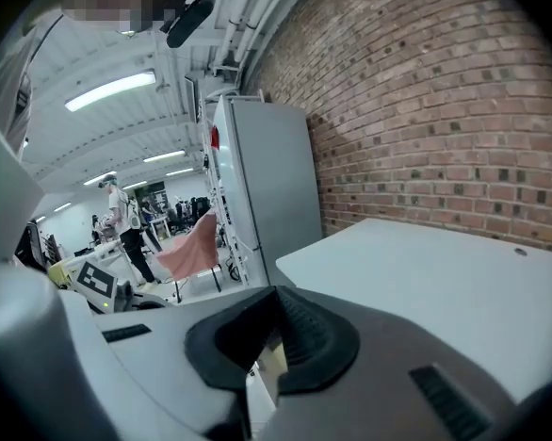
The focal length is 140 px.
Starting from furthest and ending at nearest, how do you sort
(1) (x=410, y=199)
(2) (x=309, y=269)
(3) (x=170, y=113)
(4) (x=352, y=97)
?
(3) (x=170, y=113)
(4) (x=352, y=97)
(1) (x=410, y=199)
(2) (x=309, y=269)

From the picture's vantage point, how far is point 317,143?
90.4 centimetres

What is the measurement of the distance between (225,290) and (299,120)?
1.791m

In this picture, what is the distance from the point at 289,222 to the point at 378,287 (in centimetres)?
64.2

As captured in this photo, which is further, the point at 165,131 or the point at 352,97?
the point at 165,131

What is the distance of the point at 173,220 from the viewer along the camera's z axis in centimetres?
442.8

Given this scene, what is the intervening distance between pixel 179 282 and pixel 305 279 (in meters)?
2.130

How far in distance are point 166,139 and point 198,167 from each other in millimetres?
1292

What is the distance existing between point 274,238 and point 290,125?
28.07 inches

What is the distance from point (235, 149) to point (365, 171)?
2.309ft

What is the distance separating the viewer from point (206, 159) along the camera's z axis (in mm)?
1264

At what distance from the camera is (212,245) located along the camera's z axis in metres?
1.514

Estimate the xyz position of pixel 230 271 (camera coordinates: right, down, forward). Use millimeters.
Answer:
(-546, 615, 1615)

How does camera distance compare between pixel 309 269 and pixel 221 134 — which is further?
pixel 221 134

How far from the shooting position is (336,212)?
949mm

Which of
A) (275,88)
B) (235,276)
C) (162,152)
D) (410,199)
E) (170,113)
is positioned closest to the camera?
(410,199)

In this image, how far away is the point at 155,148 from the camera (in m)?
3.164

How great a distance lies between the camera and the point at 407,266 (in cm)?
31.3

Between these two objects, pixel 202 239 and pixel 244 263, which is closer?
pixel 244 263

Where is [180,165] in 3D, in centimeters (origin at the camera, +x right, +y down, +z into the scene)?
(-300.8, -171.3, 382.2)

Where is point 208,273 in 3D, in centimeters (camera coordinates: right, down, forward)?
(-98.2, 78.0, 191.0)

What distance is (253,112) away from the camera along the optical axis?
669 millimetres

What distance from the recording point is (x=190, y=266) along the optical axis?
1339 millimetres
